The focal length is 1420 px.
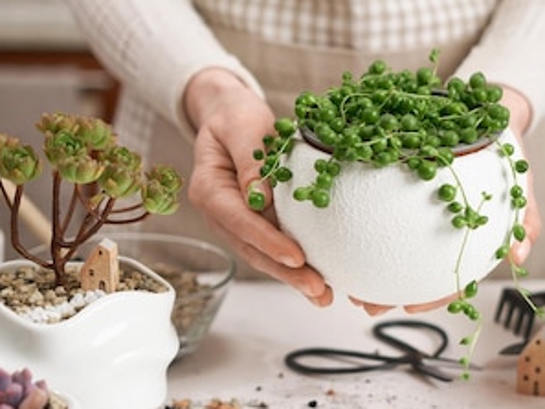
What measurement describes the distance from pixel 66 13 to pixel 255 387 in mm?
1493

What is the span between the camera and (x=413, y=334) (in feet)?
4.49

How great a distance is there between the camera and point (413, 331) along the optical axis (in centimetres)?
138

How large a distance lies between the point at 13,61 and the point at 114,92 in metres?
0.20

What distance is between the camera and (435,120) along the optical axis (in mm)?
1051

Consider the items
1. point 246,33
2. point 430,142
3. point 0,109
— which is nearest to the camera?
point 430,142

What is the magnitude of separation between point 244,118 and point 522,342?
343 millimetres

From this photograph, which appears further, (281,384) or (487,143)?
(281,384)

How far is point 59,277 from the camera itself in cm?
114

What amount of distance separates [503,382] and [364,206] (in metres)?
0.30

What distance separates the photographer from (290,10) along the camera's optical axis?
1.61 m

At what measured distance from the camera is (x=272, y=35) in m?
1.61

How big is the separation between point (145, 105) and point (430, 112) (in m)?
0.66

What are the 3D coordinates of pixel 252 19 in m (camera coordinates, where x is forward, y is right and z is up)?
(1.62, -0.02, 0.21)

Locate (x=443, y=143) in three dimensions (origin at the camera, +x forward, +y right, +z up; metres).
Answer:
(1.04, 0.12, 0.04)

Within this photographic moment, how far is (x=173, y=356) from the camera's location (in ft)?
3.79

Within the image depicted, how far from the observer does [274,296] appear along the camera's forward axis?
1.48 meters

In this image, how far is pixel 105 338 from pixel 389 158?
0.26m

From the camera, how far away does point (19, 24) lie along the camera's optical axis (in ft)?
8.65

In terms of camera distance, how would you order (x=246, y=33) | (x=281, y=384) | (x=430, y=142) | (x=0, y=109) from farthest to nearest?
(x=0, y=109) → (x=246, y=33) → (x=281, y=384) → (x=430, y=142)

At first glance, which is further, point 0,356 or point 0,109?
point 0,109

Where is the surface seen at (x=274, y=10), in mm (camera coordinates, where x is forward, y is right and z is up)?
(1610, 2, 220)
